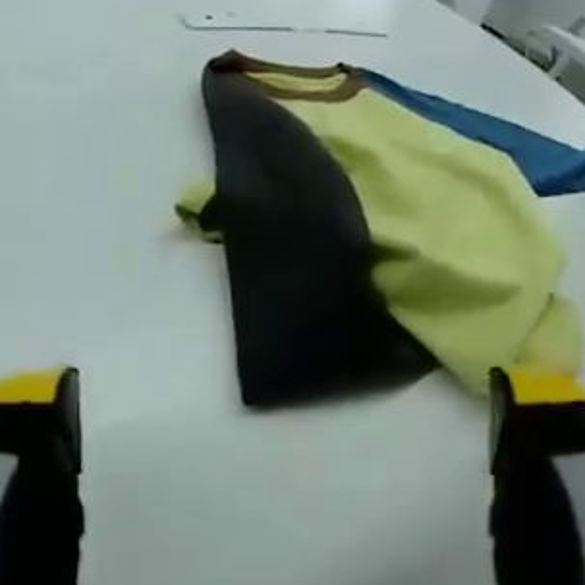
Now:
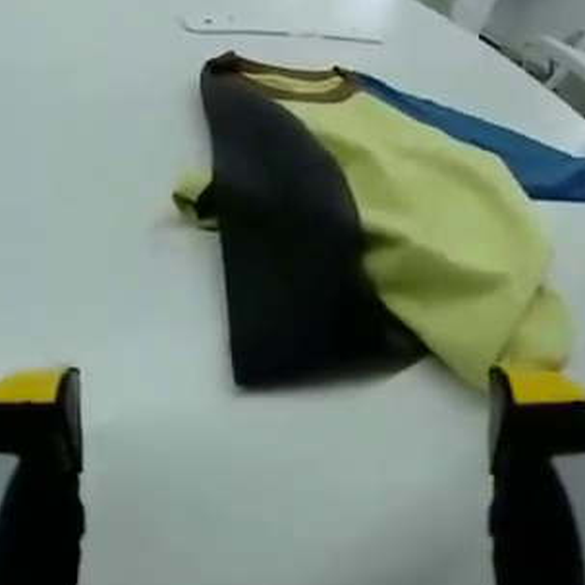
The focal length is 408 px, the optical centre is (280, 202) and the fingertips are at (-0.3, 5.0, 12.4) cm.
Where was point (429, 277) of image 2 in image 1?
[440, 289]
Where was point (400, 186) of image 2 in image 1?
[408, 190]
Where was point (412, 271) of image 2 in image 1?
[422, 283]
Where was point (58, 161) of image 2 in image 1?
[58, 170]
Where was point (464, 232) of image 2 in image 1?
[475, 241]
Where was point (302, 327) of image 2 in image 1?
[310, 343]
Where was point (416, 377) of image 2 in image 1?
[425, 390]
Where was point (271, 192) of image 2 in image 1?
[274, 199]
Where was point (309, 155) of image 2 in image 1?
[313, 159]
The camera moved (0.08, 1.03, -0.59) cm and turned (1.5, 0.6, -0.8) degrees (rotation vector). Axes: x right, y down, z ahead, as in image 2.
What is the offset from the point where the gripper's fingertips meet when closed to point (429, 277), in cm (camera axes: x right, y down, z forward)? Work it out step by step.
Same point in image 1: (440, 289)
Lens distortion: significant, but it mostly cancels in the depth
Corrected for the turn = (440, 289) rotated by (-1.5, -0.6, 0.8) degrees = (435, 302)
Shift in y = 302 - 277 = 25 px
Pixels from centre = 302 - 202 = 100 px
Depth = (focal length × move down - pixels from centre × move ahead) / shift = (408 × 1.03 - 100 × (-0.59)) / 25 = (420.24 - (-59)) / 25 = 479.24 / 25 = 19.2 cm
Right of the camera ≈ 7.4 cm
Down from the camera ≈ 3.7 cm
Offset = (right, down, depth) - fingertips = (7.4, 3.7, 19.2) - (-0.3, 5.0, 12.4) = (7.7, -1.3, 6.8) cm
Between the fingers? no
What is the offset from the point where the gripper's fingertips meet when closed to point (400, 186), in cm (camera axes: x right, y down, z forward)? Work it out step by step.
Same point in image 1: (408, 190)
Lens distortion: small
Corrected for the turn = (408, 190) rotated by (-1.5, -0.6, 0.8) degrees = (403, 202)
Shift in y = 202 - 186 = 16 px
Pixels from centre = 202 - 202 = 0 px
Depth = (focal length × move down - pixels from centre × move ahead) / shift = (408 × 1.03 - 0 × (-0.59)) / 16 = (420.24 - 0) / 16 = 420.24 / 16 = 26.3 cm
Right of the camera ≈ 7.9 cm
Down from the camera ≈ -1.1 cm
Offset = (right, down, depth) - fingertips = (7.9, -1.1, 26.3) - (-0.3, 5.0, 12.4) = (8.2, -6.1, 13.9) cm
Between the fingers? no
